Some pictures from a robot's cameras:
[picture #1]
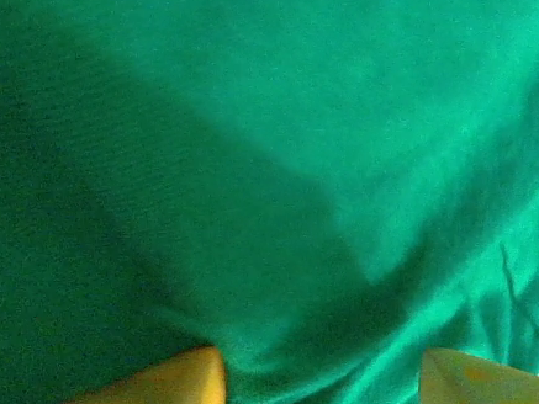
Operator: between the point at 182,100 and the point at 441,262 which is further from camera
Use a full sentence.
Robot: Looking at the point at 182,100 and the point at 441,262, the one further back is the point at 441,262.
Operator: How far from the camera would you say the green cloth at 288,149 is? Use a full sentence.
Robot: The camera's distance to the green cloth at 288,149 comes out to 7.7 cm.
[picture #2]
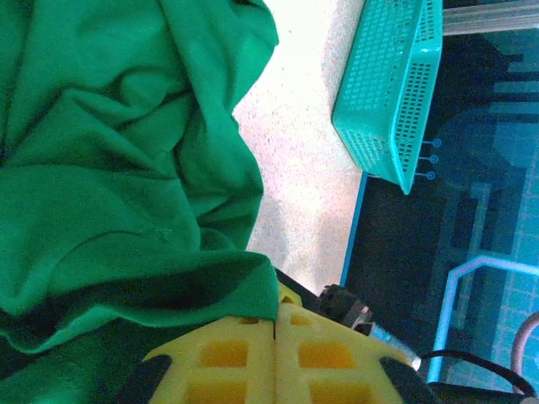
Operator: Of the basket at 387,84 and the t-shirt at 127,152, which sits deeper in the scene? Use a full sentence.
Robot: Of the basket at 387,84 and the t-shirt at 127,152, the more distant from the viewpoint is the basket.
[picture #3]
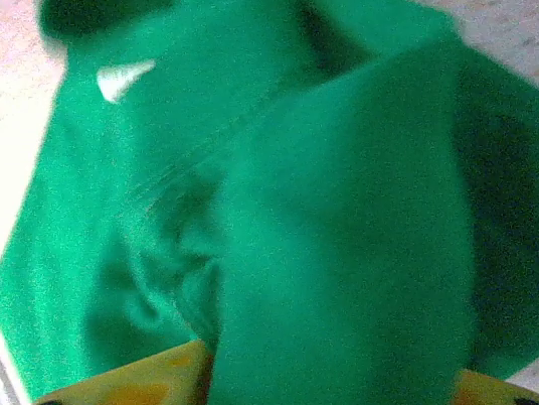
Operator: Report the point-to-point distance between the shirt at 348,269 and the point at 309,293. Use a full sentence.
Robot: As the crow flies, the shirt at 348,269 to the point at 309,293 is 0.8 cm.
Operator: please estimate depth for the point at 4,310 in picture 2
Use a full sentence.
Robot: The depth at the point at 4,310 in picture 2 is 12.3 cm.
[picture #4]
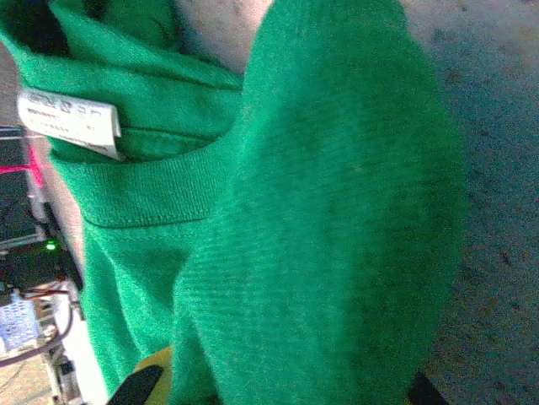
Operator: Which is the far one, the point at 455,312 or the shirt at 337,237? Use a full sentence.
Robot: Comparing the shirt at 337,237 and the point at 455,312, the more distant object is the point at 455,312.
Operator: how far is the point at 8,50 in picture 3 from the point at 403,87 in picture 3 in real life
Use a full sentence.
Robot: The point at 403,87 in picture 3 and the point at 8,50 in picture 3 are 32.2 cm apart.
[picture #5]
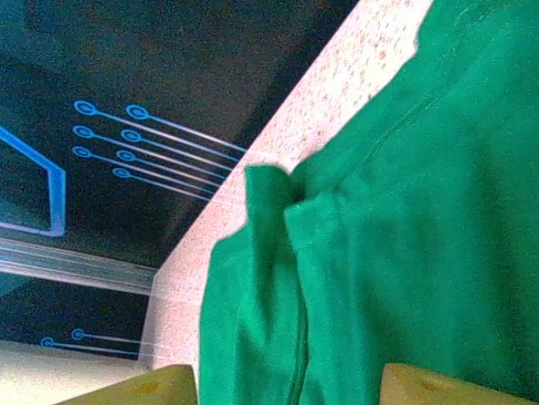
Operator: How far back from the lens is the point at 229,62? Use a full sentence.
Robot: The camera is separated from the point at 229,62 by 29.4 cm.
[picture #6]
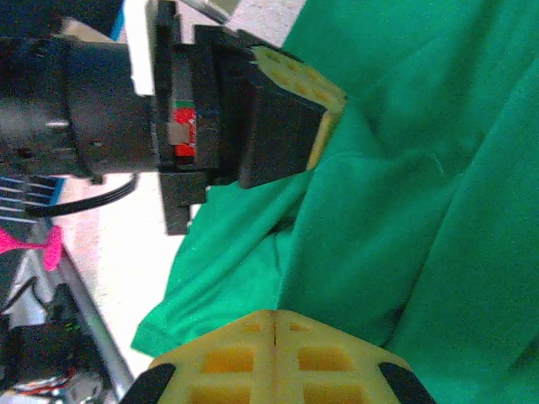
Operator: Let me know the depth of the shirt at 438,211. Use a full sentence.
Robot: From the viewpoint of this photo, the shirt at 438,211 is 16.7 cm away.
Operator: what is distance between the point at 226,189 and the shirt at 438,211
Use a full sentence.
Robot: A string stretched from the point at 226,189 to the shirt at 438,211 would measure 15.8 cm.
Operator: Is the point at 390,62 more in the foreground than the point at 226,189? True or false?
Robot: true
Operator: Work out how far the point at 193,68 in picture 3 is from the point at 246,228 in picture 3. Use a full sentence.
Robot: From the point at 193,68 in picture 3 to the point at 246,228 in picture 3 it is 6.5 cm.
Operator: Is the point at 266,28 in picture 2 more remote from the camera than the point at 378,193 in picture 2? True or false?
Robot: false
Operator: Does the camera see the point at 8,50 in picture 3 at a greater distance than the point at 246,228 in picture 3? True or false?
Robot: true
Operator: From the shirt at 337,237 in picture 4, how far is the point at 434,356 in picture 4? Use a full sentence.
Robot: The distance from the shirt at 337,237 in picture 4 to the point at 434,356 in picture 4 is 4.9 cm.
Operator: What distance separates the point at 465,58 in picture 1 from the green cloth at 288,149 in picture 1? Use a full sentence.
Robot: Going straight from the point at 465,58 in picture 1 to the green cloth at 288,149 in picture 1 covers 4.4 cm.
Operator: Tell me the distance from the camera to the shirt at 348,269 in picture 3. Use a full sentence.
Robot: The camera's distance to the shirt at 348,269 in picture 3 comes out to 6.4 cm.
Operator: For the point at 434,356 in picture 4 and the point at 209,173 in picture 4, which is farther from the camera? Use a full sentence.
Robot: Of the point at 434,356 in picture 4 and the point at 209,173 in picture 4, the one farther from the camera is the point at 209,173 in picture 4.
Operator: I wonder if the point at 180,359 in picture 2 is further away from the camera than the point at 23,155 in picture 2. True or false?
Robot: false
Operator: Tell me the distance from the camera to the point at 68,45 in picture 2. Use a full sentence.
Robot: Looking through the camera, the point at 68,45 in picture 2 is about 14.8 cm away.
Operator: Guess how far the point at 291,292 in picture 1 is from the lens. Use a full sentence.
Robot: The point at 291,292 in picture 1 appears at a camera distance of 9.1 cm.
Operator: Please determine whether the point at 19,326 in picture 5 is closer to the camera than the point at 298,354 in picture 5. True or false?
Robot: false
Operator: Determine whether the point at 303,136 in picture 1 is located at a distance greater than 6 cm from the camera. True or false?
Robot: true
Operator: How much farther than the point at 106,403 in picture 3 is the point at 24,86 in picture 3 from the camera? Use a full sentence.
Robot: The depth of the point at 24,86 in picture 3 exceeds that of the point at 106,403 in picture 3 by 21.6 cm.
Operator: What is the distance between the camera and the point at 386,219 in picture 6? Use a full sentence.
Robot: The camera is separated from the point at 386,219 in picture 6 by 17.7 cm.
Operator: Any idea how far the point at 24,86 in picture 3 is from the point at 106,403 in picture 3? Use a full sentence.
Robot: The real-world distance between the point at 24,86 in picture 3 and the point at 106,403 in picture 3 is approximately 28.5 cm.
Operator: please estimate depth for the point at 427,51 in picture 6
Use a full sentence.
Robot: The distance between the lens and the point at 427,51 in picture 6 is 18.9 cm.
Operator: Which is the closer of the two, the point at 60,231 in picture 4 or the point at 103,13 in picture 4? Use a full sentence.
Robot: For the point at 60,231 in picture 4 versus the point at 103,13 in picture 4, closer to the camera is the point at 103,13 in picture 4.
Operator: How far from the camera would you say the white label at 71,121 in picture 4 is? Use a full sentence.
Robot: The white label at 71,121 in picture 4 is at a depth of 10.2 cm.
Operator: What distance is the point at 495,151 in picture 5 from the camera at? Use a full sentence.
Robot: The image puts the point at 495,151 in picture 5 at a depth of 10.3 cm.
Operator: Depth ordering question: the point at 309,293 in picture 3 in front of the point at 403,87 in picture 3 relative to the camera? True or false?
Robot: true
